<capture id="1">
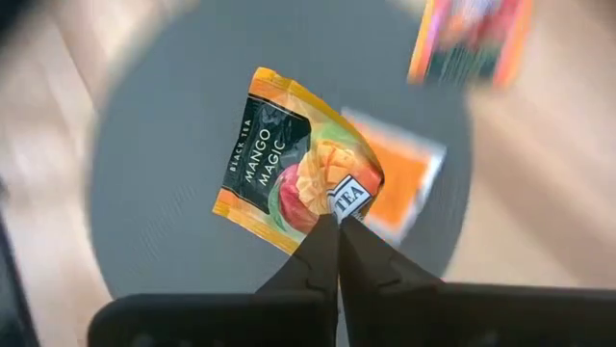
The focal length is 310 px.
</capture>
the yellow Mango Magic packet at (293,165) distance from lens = 12.4 centimetres.
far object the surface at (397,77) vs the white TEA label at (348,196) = The surface at (397,77).
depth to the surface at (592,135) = 18.4 centimetres.
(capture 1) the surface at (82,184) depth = 34.1 centimetres.
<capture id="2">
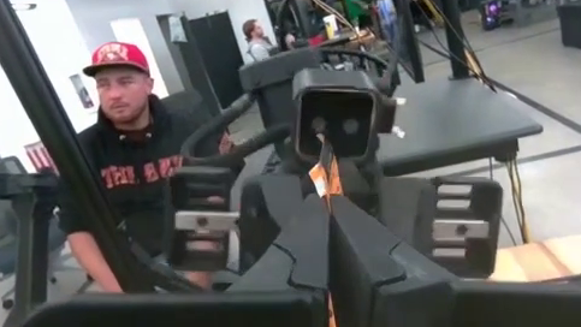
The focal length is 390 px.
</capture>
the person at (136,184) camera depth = 101.3 centimetres.
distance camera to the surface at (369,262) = 6.9 centimetres.
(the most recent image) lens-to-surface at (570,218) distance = 191.0 centimetres.
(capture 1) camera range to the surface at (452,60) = 21.4 centimetres.
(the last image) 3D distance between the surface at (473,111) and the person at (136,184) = 86.0 centimetres.
